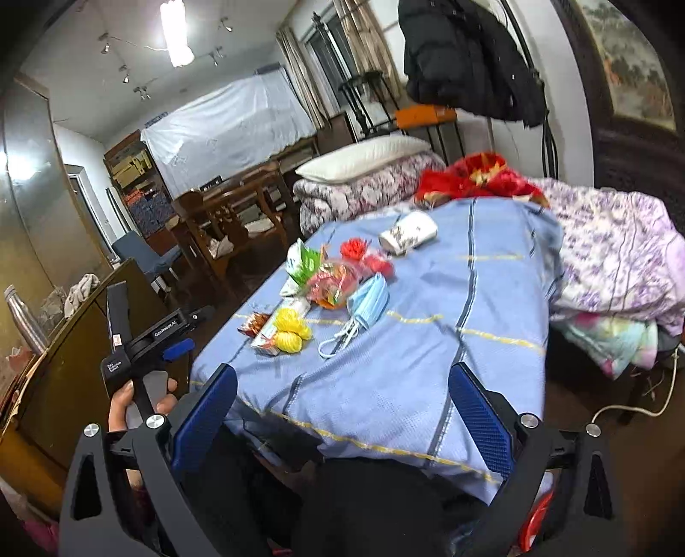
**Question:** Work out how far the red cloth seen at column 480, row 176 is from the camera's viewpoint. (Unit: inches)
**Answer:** Roughly 35.4 inches.

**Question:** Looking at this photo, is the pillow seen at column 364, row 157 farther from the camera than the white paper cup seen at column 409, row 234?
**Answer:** yes

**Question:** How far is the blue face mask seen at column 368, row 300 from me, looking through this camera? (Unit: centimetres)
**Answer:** 31.7 centimetres.

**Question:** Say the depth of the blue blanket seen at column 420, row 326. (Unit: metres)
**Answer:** Somewhere near 0.287 metres.

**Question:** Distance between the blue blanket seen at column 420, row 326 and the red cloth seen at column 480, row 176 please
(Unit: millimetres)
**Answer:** ~925 millimetres

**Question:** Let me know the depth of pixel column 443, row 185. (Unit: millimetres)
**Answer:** Depth: 1029 millimetres.

